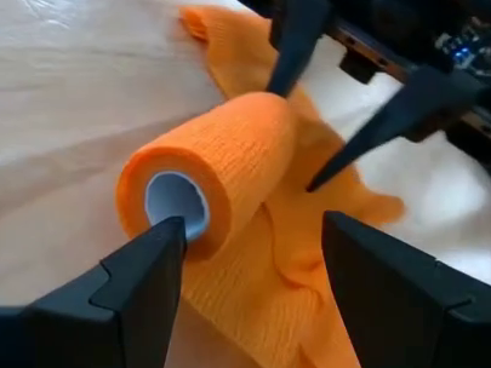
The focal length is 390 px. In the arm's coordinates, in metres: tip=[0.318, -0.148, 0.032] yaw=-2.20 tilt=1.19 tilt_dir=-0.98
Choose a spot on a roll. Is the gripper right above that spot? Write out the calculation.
Roll: pixel (222, 157)
Going straight down, the gripper lands at: (233, 237)
Offset right in the image ≈ -0.010 m
Offset up in the image ≈ 0.020 m
Image right, in the arm's axes = (cos(yaw), sin(yaw)) = (cos(-2.20), sin(-2.20)) = (-0.589, -0.808)
Image up, in the arm's axes = (-sin(yaw), cos(yaw)) = (0.808, -0.589)
Move = offset right · image right + offset up · image up = -0.010 · (-0.589, -0.808) + 0.020 · (0.808, -0.589) = (0.022, -0.004) m
Goal = tip + move = (0.318, -0.148) + (0.022, -0.004) = (0.340, -0.152) m
Distance to move = √(0.022² + (-0.004)²) = 0.022 m
Lined up (within 0.02 m)? 0.022 ≥ 0.02, so no
